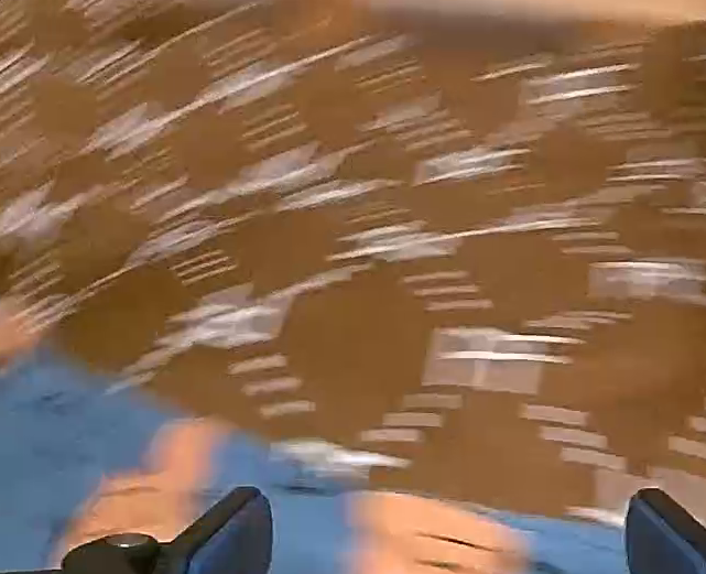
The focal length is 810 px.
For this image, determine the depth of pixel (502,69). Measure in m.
0.412 m.
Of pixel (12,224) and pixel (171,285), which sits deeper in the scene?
Pixel (12,224).
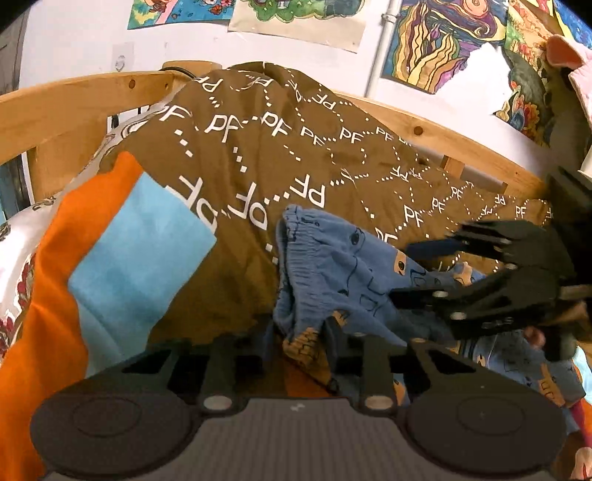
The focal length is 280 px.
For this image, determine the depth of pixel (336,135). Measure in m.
0.319 m.
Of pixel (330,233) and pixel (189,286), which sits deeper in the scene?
Pixel (330,233).
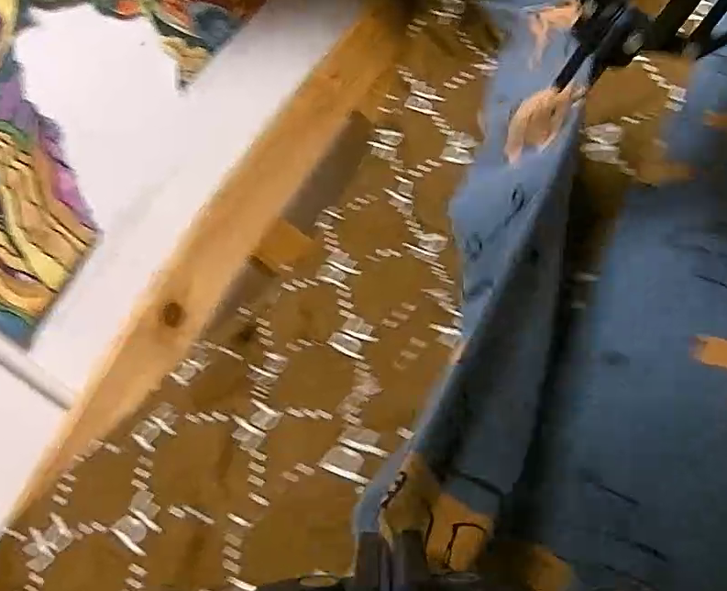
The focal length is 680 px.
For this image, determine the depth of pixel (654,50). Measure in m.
0.279 m.
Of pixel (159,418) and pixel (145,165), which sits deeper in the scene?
Pixel (145,165).
